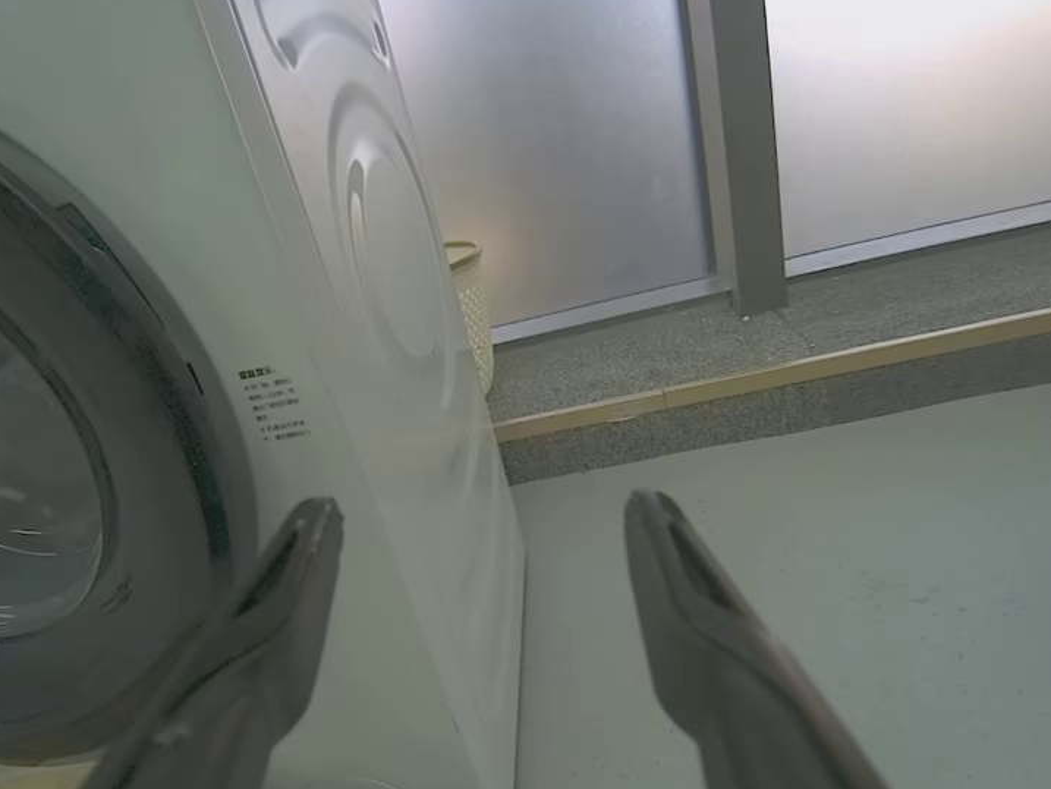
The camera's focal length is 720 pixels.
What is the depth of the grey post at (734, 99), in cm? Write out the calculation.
True size ≈ 11.6 cm
Edge pixels: (695, 103), (771, 96)
Apparent size = √((771 − 695)² + (103 − 96)²) = 76 px
Distance = focal length × true size ÷ apparent size = 720 × 11.6 ÷ 76 = 109.9 cm
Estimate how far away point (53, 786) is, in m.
0.570
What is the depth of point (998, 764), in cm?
58.8
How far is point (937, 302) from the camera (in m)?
1.157
